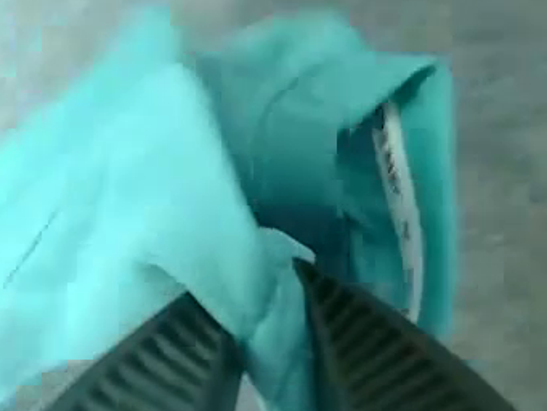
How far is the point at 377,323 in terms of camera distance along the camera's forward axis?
0.114 metres

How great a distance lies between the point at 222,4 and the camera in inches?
11.02

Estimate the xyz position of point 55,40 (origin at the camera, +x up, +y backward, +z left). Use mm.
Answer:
(66, -294, 87)

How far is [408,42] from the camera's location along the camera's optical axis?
268 millimetres

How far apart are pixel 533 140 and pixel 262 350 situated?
0.178 meters

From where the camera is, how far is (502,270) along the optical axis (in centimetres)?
26.5

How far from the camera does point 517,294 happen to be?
264mm

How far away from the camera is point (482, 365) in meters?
0.268

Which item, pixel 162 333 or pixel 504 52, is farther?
pixel 504 52

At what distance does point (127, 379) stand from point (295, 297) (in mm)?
35

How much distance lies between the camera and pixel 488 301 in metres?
0.266

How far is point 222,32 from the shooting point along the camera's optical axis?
280 mm

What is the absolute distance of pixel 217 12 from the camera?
28.0 cm

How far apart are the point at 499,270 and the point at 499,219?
0.019m

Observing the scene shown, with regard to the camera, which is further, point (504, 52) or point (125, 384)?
point (504, 52)

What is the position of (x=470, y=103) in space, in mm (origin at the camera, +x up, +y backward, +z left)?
(38, -265, -74)

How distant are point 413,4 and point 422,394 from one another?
0.658ft

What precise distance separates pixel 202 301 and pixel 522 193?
0.175 m

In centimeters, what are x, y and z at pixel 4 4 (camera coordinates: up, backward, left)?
(8.2, -29.7, 10.9)

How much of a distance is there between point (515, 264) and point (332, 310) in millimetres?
165
